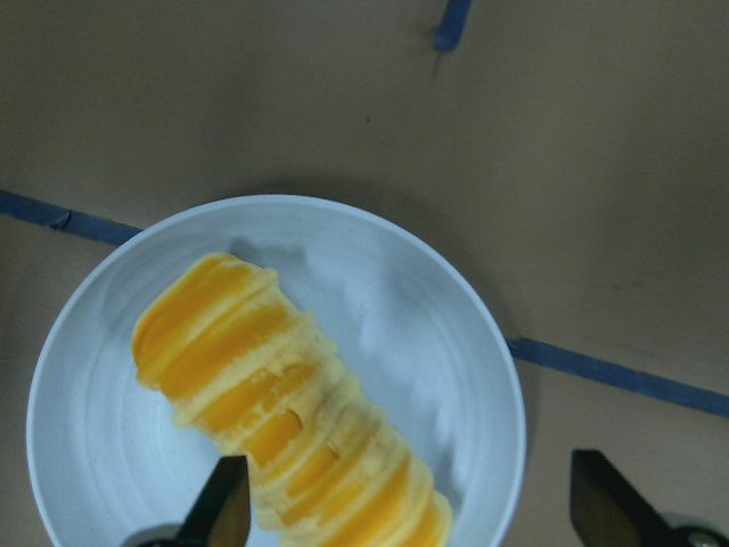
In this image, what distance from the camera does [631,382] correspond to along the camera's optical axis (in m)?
0.239

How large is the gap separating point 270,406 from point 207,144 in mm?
116

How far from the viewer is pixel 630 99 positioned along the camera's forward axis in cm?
23.0

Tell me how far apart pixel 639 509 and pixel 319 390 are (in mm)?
114

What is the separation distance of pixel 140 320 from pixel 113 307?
0.028 metres

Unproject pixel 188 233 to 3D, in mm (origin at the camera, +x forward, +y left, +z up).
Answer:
(210, 73, 15)

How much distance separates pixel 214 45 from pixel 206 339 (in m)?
0.126

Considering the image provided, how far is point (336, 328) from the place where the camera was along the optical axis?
23.1 cm

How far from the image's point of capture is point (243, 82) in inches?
8.91

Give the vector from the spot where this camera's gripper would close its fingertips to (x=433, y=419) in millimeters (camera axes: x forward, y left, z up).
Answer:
(75, -17, -7)

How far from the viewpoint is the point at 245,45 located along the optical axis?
22.5 centimetres

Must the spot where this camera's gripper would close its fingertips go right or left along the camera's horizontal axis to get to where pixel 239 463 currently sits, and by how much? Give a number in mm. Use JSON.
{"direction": "left", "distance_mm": 46}

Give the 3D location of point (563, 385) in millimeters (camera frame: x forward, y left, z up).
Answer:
(240, -87, -53)

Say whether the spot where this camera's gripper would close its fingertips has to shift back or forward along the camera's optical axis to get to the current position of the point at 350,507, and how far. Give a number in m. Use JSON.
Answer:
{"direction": "forward", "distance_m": 0.031}

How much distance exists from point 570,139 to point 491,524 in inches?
6.70

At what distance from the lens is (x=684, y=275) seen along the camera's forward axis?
9.31 inches

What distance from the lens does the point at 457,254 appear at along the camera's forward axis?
0.768 ft

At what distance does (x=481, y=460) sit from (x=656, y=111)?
172mm

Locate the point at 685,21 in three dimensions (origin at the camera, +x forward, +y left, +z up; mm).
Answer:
(227, -137, 108)

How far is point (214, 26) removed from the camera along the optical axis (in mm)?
224

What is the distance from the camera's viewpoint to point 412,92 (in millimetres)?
228

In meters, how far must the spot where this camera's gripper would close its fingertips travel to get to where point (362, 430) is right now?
0.043
